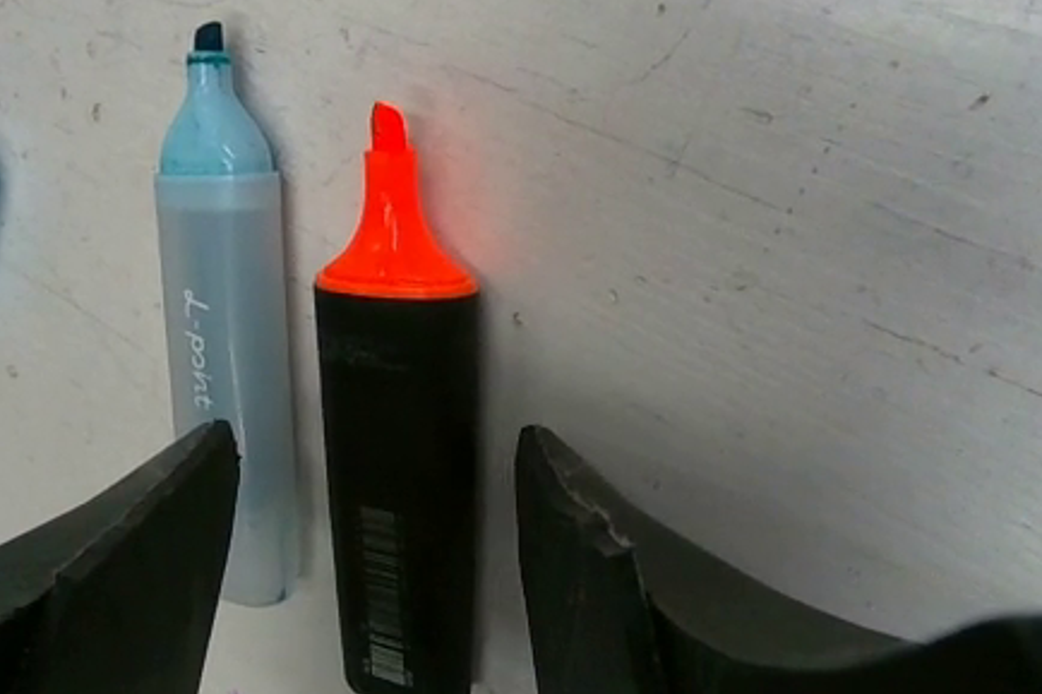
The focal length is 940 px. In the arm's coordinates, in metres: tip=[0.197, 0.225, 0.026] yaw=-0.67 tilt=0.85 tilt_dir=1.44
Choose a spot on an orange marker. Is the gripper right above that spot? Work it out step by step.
Orange marker: pixel (394, 296)
Where the gripper would land: (373, 449)
Error right in the image ≈ 0.005 m
Error up in the image ≈ 0.026 m
Image right, in the arm's axes = (cos(yaw), sin(yaw)) = (cos(-0.67), sin(-0.67)) = (0.784, -0.621)
Image up, in the arm's axes = (-sin(yaw), cos(yaw)) = (0.621, 0.784)
Move = error right * image right + error up * image up = 0.005 * (0.784, -0.621) + 0.026 * (0.621, 0.784) = (0.020, 0.017) m
Goal = tip + move = (0.197, 0.225) + (0.020, 0.017) = (0.217, 0.242) m
Length of the move = sqrt(0.020^2 + 0.017^2) = 0.026 m
Lined up (within 0.02 m)? 0.026 >= 0.02, so no
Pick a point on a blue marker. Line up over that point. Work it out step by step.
Blue marker: pixel (217, 181)
Where the gripper would land: (373, 449)
Error right in the image ≈ -0.029 m
Error up in the image ≈ 0.042 m
Image right, in the arm's axes = (cos(yaw), sin(yaw)) = (cos(-0.67), sin(-0.67)) = (0.784, -0.621)
Image up, in the arm's axes = (-sin(yaw), cos(yaw)) = (0.621, 0.784)
Move = error right * image right + error up * image up = -0.029 * (0.784, -0.621) + 0.042 * (0.621, 0.784) = (0.003, 0.051) m
Goal = tip + move = (0.197, 0.225) + (0.003, 0.051) = (0.200, 0.276) m
Length of the move = sqrt(0.003^2 + 0.051^2) = 0.051 m
Lined up before moving (within 0.02 m)? 0.051 >= 0.02, so no
